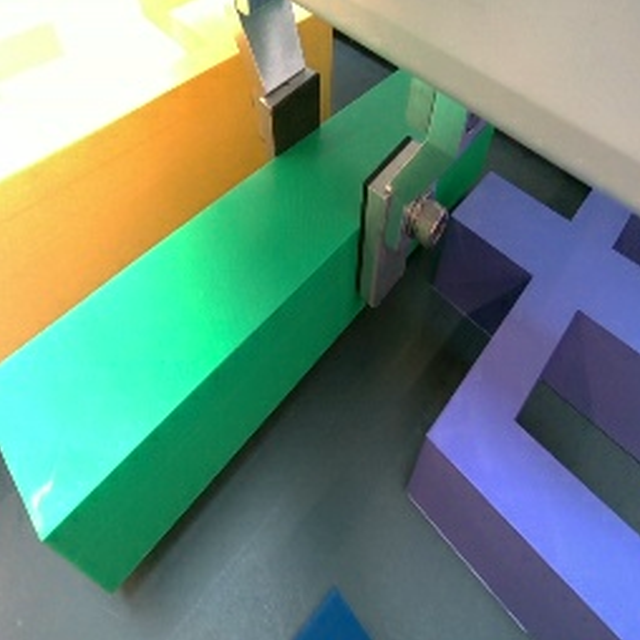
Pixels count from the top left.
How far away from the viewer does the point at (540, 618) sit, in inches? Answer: approximately 4.0 in
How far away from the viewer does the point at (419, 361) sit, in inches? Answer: approximately 6.0 in
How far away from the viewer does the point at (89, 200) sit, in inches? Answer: approximately 5.4 in
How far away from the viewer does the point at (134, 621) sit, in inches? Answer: approximately 4.3 in
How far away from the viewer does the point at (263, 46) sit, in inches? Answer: approximately 5.4 in
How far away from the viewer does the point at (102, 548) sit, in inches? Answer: approximately 3.9 in
